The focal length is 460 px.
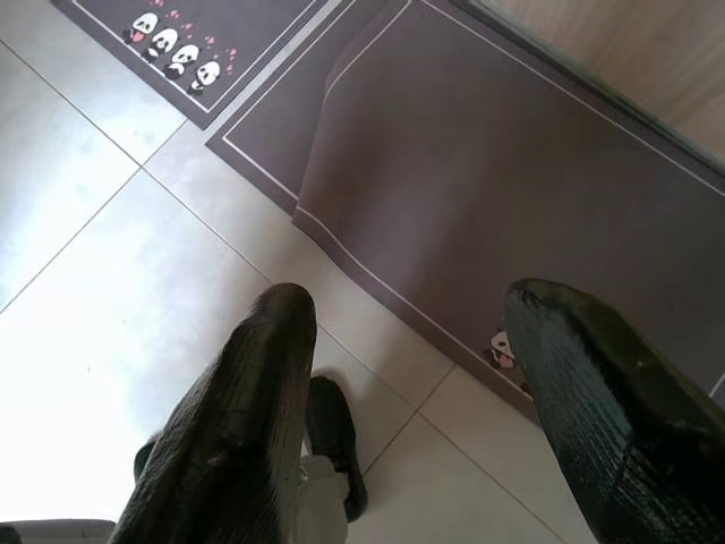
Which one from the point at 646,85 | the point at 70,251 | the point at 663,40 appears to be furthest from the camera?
the point at 70,251

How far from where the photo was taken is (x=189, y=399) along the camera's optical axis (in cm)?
6.6

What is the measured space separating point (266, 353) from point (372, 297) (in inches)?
24.01

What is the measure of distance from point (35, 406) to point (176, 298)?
0.261m

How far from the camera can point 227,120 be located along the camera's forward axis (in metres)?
0.737

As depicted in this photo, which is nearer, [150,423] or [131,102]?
[150,423]

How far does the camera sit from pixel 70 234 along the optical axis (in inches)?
28.55

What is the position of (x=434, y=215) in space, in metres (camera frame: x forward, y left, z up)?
(0.685, -0.110, 0.077)

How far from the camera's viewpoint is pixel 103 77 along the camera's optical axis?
761 mm

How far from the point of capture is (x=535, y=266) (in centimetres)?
66.4

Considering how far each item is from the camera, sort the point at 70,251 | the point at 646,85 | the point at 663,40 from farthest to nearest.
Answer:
the point at 70,251
the point at 646,85
the point at 663,40

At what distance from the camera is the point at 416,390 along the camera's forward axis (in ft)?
2.157

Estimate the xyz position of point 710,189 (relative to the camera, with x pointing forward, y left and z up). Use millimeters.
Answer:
(660, -512, 113)

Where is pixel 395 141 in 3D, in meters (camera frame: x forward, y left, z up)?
(0.705, -0.053, 0.195)

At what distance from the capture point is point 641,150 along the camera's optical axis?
676 millimetres

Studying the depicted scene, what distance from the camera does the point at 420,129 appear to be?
70.6 cm

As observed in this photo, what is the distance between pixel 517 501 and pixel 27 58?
105.3 centimetres

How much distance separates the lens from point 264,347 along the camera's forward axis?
0.235 feet

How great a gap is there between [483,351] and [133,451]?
531mm

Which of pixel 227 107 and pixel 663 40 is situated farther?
pixel 227 107

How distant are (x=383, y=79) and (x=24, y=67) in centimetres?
61.3

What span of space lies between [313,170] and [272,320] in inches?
25.63

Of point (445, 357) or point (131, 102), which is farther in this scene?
point (131, 102)
